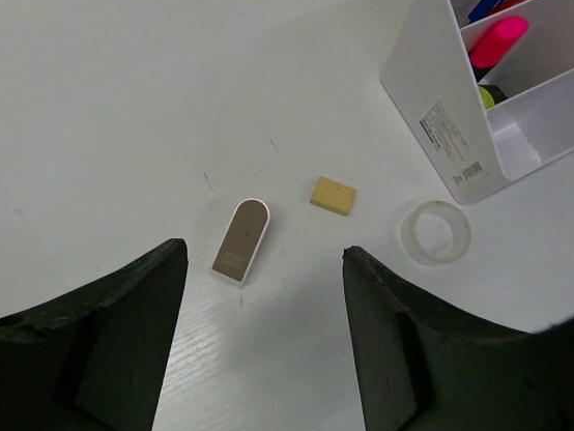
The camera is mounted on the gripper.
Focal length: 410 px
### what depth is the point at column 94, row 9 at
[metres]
0.37m

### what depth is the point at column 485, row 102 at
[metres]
0.30m

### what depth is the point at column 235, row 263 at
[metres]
0.29m

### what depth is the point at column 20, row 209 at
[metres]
0.32m

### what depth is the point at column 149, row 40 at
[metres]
0.37m

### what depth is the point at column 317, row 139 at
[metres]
0.35m

